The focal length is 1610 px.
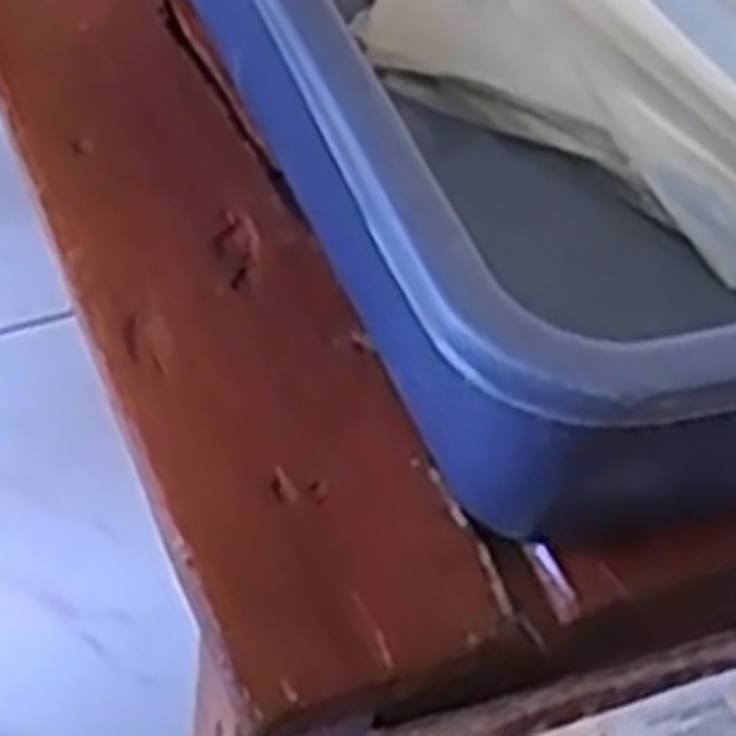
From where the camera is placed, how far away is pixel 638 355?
40.8cm

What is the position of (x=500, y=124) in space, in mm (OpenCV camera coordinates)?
(54, -100, 660)

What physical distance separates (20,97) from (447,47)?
18.1cm

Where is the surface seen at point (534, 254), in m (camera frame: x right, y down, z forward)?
(0.068, -0.046, 0.663)

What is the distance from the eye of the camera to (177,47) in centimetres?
68.2

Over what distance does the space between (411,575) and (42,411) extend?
39.5 centimetres

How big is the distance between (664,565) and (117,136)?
0.276 metres

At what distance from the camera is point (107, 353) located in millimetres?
579

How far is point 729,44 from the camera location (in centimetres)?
68.8

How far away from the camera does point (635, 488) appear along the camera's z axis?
530 millimetres

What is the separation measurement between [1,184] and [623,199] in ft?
1.532

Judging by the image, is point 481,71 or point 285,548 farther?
point 481,71

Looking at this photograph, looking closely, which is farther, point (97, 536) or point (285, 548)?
point (97, 536)

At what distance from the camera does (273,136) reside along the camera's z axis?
630mm

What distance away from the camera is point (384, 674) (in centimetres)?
51.1

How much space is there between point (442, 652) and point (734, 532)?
11.1cm

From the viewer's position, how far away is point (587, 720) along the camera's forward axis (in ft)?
1.645

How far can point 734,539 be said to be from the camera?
552 mm

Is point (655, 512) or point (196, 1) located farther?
point (196, 1)

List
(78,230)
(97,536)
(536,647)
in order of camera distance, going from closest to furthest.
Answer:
(536,647) → (78,230) → (97,536)

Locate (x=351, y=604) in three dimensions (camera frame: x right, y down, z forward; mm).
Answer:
(-6, 75, 520)

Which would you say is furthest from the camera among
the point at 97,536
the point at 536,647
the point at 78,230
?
the point at 97,536

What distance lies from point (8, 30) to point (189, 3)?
0.273 feet
